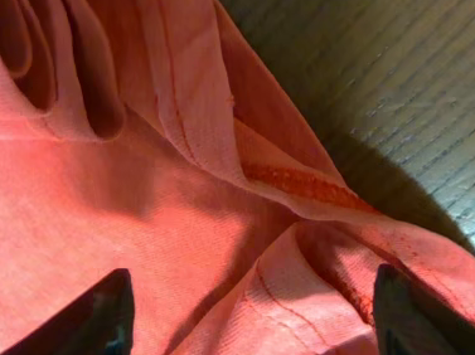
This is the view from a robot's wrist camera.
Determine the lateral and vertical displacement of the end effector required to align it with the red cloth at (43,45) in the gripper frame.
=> left by 4.4 centimetres, then up by 5.5 centimetres
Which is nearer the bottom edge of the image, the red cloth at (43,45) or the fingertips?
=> the fingertips
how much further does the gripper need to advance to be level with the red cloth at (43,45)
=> around 1.6 centimetres
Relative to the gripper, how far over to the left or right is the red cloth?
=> left by 4.4 centimetres
